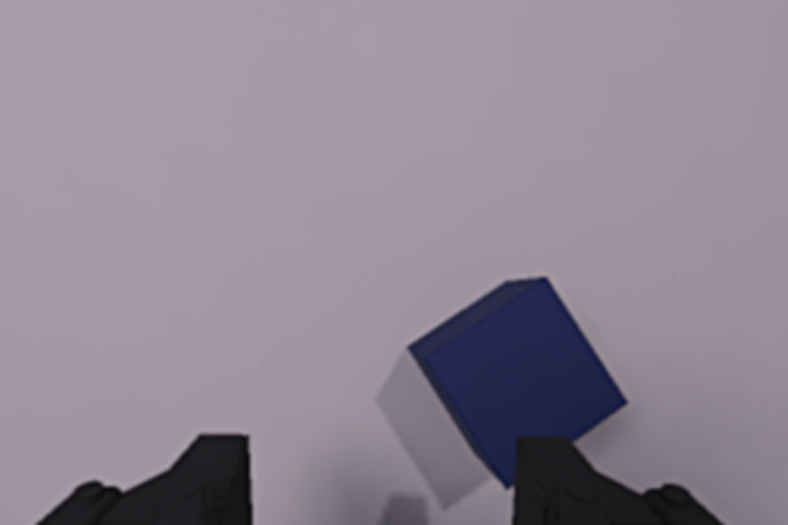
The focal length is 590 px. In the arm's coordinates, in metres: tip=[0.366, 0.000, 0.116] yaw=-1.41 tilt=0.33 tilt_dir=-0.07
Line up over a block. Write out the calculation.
Block: at (517, 372)
Going straight down, the gripper lands at: (366, 418)
Gap right in the image ≈ 0.036 m
Gap up in the image ≈ 0.018 m
Image right, in the arm's axes = (cos(yaw), sin(yaw)) = (cos(-1.41), sin(-1.41)) = (0.160, -0.987)
Image up, in the arm's axes = (-sin(yaw), cos(yaw)) = (0.987, 0.160)
Move = gap right · image right + gap up · image up = 0.036 · (0.160, -0.987) + 0.018 · (0.987, 0.160) = (0.024, -0.033) m
Target = tip + move = (0.366, 0.000) + (0.024, -0.033) = (0.390, -0.033) m
Distance to move = √(0.024² + (-0.033)²) = 0.041 m
Lined up already (within 0.02 m)? 0.041 ≥ 0.02, so no
